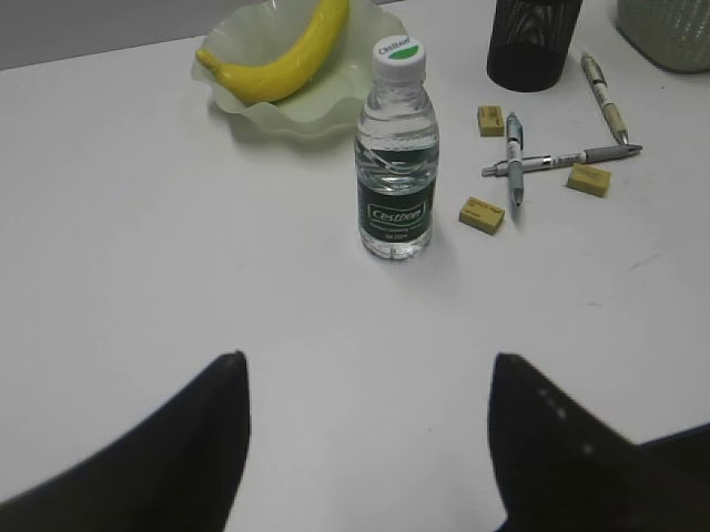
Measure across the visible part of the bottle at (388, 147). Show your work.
Physical size: about 5.5 cm
Edge pixels: (355, 147), (438, 147)
Size in the image = 438 - 355 = 83 px
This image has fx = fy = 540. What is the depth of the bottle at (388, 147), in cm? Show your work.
Depth = focal length * physical size / size in the image = 540 * 5.5 / 83 = 35.8 cm
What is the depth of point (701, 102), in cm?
54.1
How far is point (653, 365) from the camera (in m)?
0.37
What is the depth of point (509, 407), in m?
0.10
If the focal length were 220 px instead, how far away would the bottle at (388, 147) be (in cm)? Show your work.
Depth = focal length * physical size / size in the image = 220 * 5.5 / 83 = 14.6 cm
